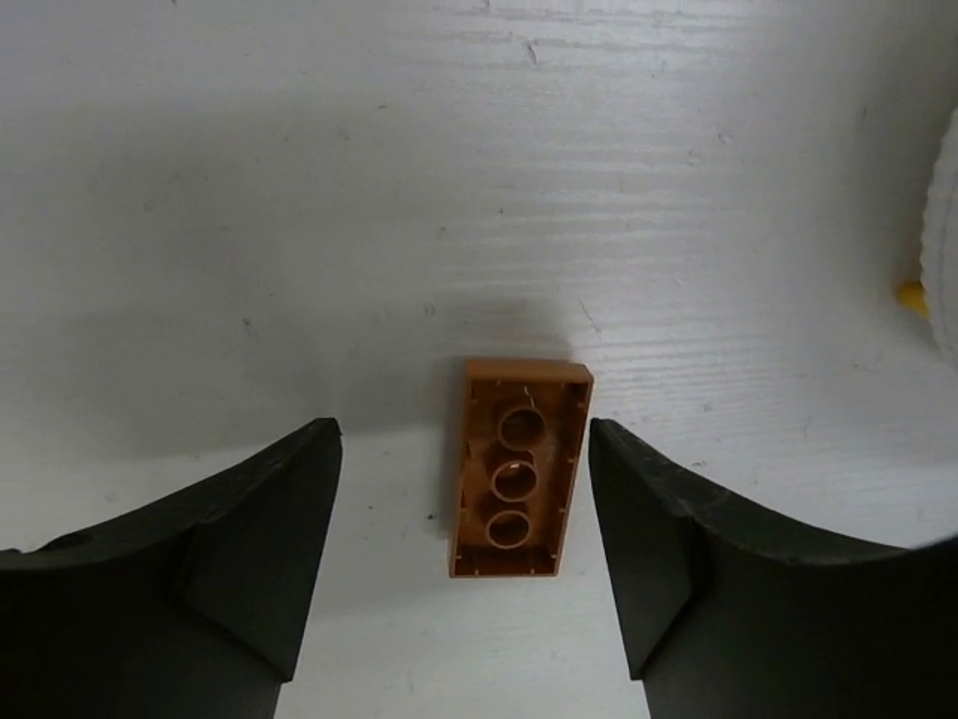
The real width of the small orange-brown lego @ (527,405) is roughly 31 millimetres.
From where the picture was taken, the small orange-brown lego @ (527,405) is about 146 millimetres away.
